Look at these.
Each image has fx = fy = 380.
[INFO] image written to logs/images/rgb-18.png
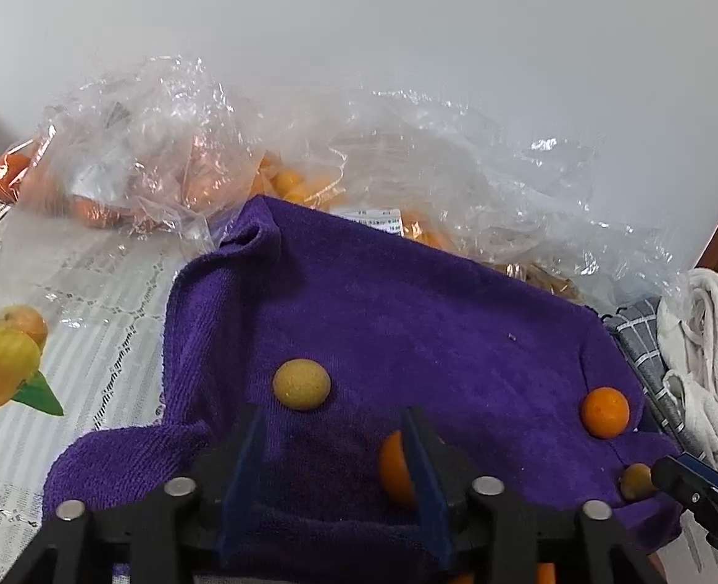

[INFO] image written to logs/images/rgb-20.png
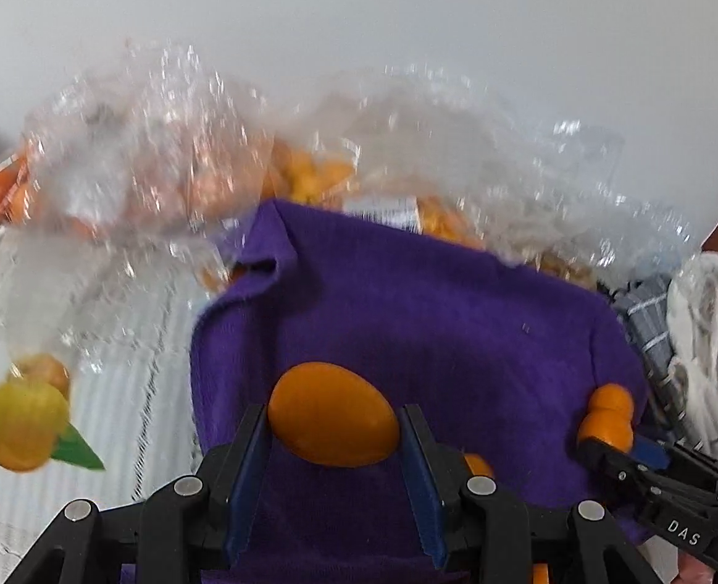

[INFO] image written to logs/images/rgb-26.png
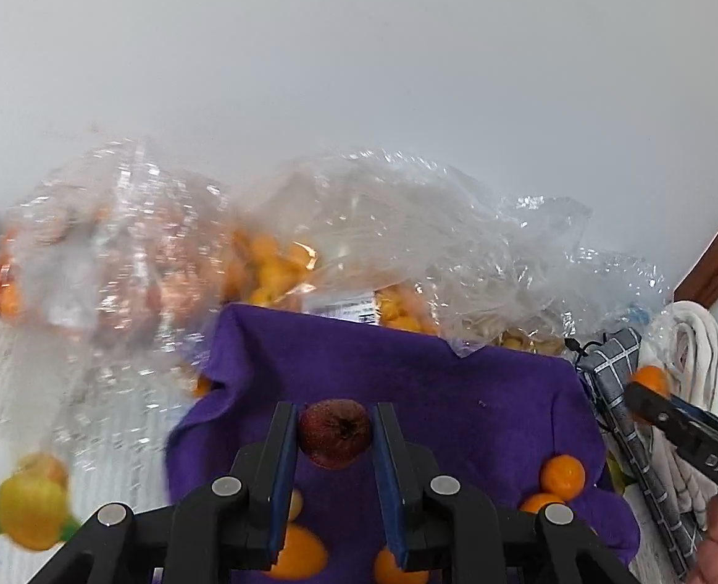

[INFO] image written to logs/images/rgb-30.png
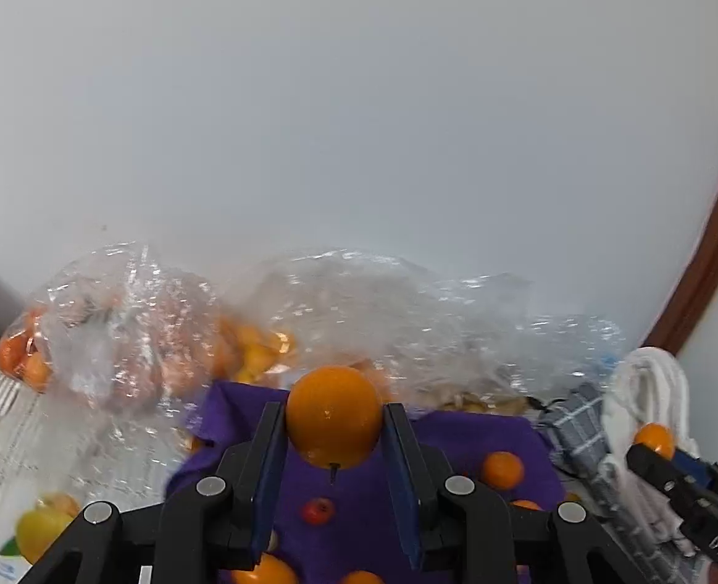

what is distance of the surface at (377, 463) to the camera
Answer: 31.1 centimetres
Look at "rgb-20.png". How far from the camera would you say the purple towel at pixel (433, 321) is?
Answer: 25.6 centimetres
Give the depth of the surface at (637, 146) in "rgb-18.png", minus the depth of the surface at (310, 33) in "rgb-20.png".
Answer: 10.9 centimetres
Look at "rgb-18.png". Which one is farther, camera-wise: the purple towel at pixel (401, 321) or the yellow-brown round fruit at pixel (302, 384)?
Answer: the purple towel
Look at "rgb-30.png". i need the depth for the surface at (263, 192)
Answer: 33.9 centimetres
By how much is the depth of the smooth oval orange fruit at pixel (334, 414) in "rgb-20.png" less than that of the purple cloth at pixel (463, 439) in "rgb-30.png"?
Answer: 24.9 centimetres
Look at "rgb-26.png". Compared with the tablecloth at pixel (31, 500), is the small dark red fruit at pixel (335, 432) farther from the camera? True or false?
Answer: false
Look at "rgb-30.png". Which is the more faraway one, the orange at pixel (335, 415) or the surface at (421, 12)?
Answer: the surface at (421, 12)
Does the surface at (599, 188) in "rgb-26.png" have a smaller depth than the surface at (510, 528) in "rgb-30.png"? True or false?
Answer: false
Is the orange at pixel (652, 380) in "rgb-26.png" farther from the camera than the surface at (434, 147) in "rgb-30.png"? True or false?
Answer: false
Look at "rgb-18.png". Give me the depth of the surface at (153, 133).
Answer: 21.1 centimetres
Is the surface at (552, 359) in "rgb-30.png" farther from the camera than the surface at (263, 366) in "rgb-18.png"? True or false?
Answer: true
